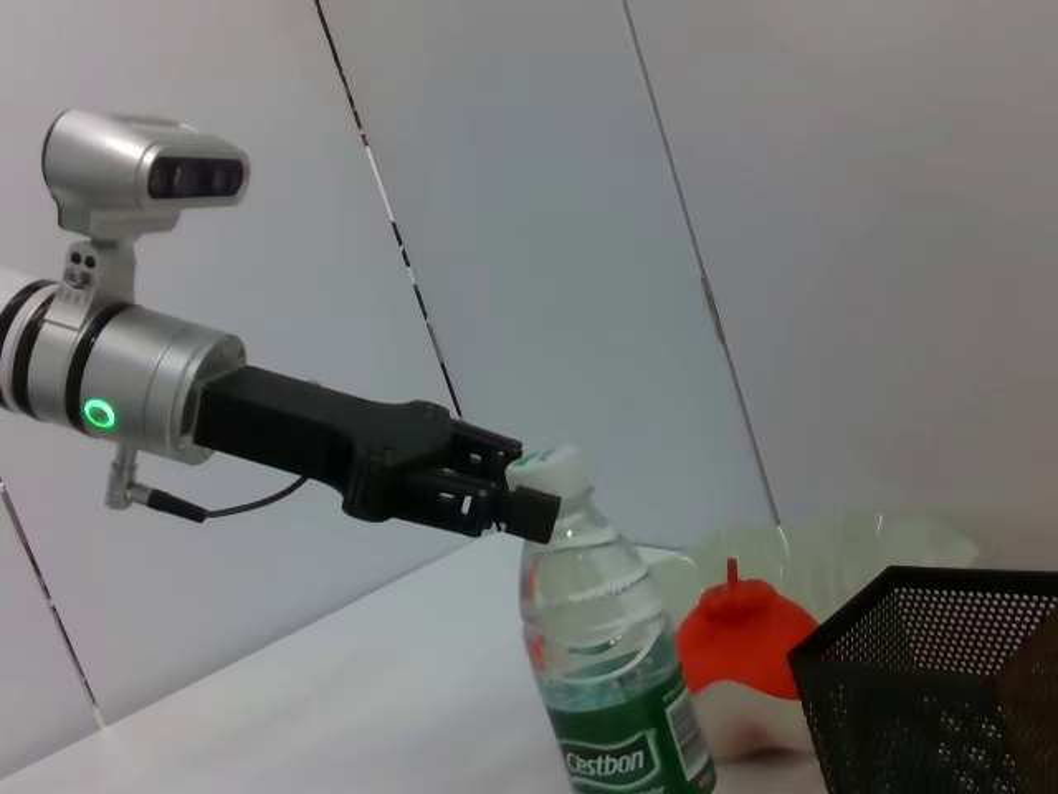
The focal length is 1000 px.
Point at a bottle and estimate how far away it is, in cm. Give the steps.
Pixel: (600, 637)
Edges: (527, 651), (663, 611)
Size in the image = √((663 − 527)² + (651 − 611)²) = 142 px
Actual size ≈ 5.9 cm
Distance = focal length × actual size ÷ size in the image = 1000 × 5.9 ÷ 142 = 41.5 cm
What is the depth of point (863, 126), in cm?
52.5
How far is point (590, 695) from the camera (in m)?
0.397
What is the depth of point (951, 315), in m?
0.523
